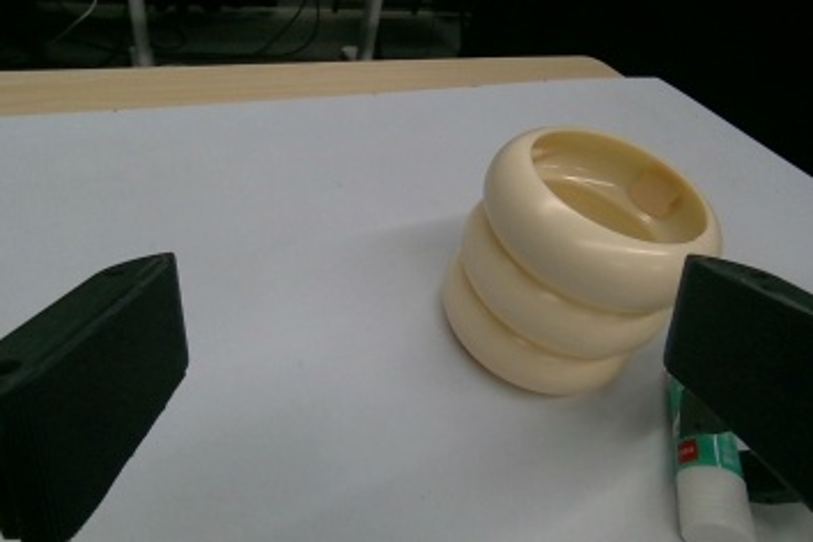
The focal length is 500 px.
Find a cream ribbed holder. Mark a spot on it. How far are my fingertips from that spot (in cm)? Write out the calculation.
Where the fingertips would meet: at (437, 275), depth ≈ 11.2 cm
Cream ribbed holder: at (577, 297), depth ≈ 19.5 cm
Ahead = object depth - fingertip depth = 19.5 - 11.2 = 8.3 cm
Right of the fingertips ≈ 6.2 cm
Down from the fingertips ≈ 1.0 cm
Straight-line distance = √(ahead² + right² + down²) = √(8.3² + 6.2² + 1.0²) = 10.4 cm
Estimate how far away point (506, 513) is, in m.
0.20
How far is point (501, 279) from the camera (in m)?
0.21
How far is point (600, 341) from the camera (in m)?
0.21
